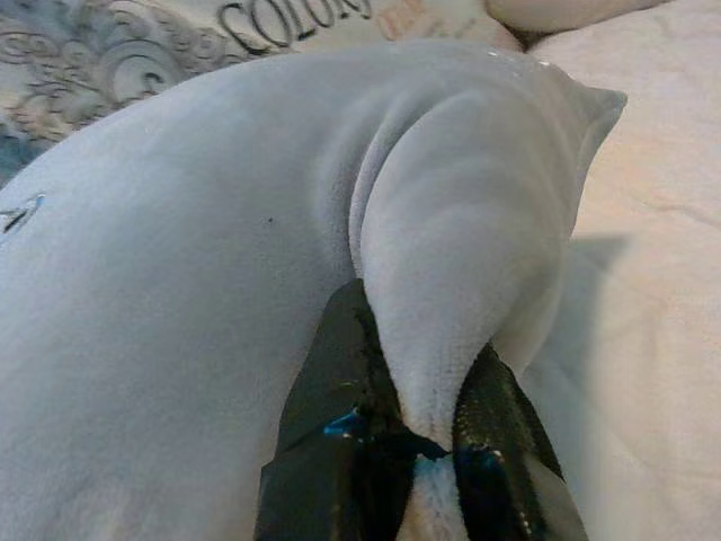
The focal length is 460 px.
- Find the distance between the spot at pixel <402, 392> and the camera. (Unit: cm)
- 6.4 centimetres
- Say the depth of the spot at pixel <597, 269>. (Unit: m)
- 0.412 metres
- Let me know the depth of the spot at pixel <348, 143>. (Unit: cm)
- 12.7 centimetres
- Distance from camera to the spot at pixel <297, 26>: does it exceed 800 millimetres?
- nope
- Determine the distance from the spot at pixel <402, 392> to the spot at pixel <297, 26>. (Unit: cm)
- 53.8 centimetres
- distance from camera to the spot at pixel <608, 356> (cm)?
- 32.9 centimetres
